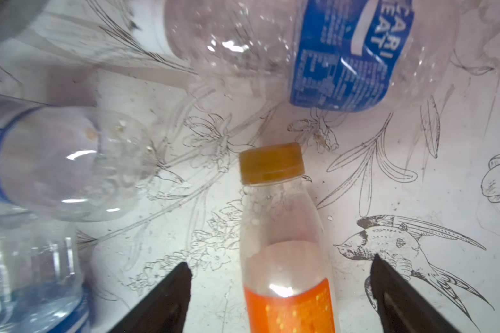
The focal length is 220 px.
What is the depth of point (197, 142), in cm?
16.2
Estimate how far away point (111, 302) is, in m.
0.18
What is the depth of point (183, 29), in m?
0.12
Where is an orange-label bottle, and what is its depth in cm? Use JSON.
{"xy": [292, 322], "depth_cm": 12.0}
